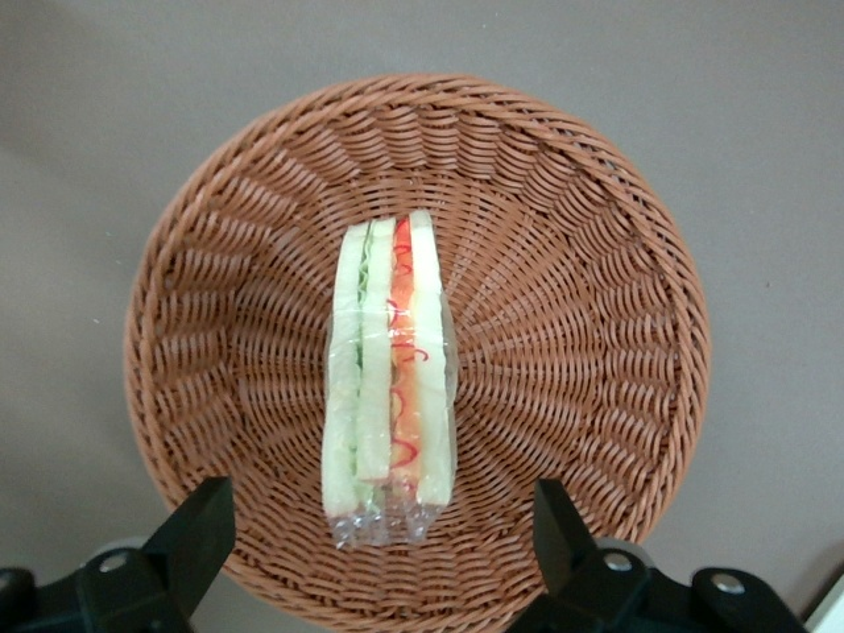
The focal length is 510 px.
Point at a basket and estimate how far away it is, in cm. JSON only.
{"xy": [566, 330], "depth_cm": 29.0}
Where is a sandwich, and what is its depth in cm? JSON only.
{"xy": [388, 355], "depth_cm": 21.4}
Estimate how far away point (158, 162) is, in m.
0.290
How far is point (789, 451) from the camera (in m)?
0.321
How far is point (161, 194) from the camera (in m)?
0.292
